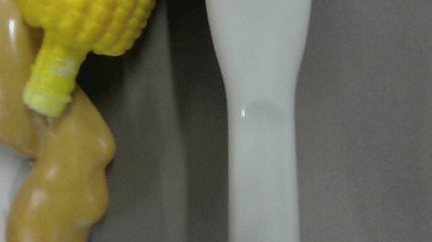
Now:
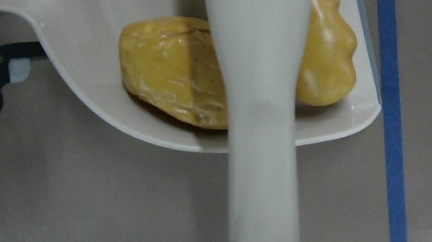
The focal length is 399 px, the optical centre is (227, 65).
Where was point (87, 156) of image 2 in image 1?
out of view
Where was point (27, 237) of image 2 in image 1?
out of view
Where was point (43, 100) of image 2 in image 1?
out of view
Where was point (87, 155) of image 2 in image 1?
out of view
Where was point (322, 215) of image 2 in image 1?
out of view
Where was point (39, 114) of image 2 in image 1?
out of view
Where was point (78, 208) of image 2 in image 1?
out of view
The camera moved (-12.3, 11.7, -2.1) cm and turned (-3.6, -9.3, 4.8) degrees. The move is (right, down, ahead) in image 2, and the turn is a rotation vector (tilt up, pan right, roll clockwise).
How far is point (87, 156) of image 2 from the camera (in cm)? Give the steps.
Match in image 1: out of view, so can't triangulate
Estimated depth ≈ 27.2 cm
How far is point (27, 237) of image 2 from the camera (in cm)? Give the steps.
Match in image 1: out of view, so can't triangulate
Estimated depth ≈ 28.6 cm
